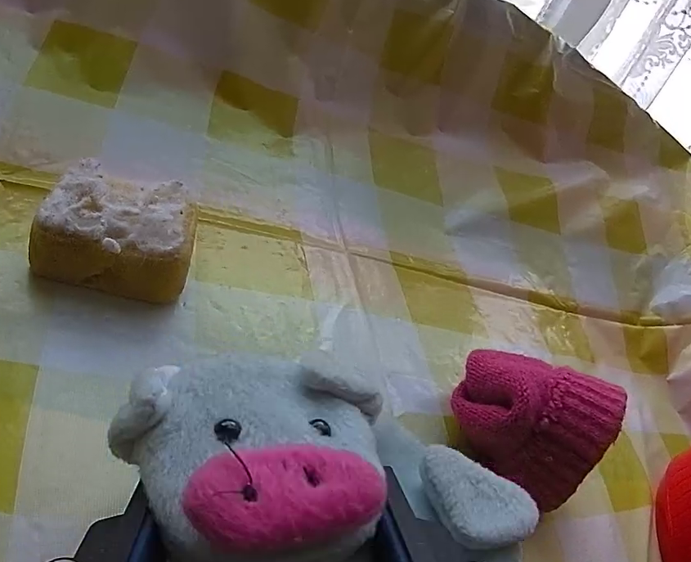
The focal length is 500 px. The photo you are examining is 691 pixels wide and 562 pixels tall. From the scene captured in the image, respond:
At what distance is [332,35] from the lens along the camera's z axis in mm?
335

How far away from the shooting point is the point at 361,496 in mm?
89

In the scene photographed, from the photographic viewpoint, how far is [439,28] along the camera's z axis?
361 mm

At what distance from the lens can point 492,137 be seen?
1.310ft

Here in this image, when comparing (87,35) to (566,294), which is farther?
(566,294)

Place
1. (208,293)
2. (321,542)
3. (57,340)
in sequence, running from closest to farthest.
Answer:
1. (321,542)
2. (57,340)
3. (208,293)

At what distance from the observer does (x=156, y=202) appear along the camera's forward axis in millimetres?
193

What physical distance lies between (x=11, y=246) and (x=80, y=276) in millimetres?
38

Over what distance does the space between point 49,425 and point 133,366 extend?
0.128 ft

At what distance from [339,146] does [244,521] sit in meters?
0.286

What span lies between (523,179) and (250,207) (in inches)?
9.51

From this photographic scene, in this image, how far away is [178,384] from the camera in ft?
0.345

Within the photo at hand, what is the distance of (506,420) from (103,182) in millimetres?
184

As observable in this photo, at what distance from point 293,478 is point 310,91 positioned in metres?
0.297

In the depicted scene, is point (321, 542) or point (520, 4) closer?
point (321, 542)

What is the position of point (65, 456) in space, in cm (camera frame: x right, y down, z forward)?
(-8.5, 5.3, 13.1)

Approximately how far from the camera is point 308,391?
115 millimetres

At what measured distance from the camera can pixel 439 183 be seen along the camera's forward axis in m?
0.360

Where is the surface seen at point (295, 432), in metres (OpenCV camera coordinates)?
(-0.010, 0.031, 0.101)

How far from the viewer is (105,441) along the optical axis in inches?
5.55

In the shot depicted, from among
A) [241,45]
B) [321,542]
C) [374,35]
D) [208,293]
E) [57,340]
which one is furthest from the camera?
[374,35]

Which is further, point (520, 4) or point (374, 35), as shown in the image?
point (520, 4)

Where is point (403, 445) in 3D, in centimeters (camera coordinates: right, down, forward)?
(1.6, 4.3, 13.0)
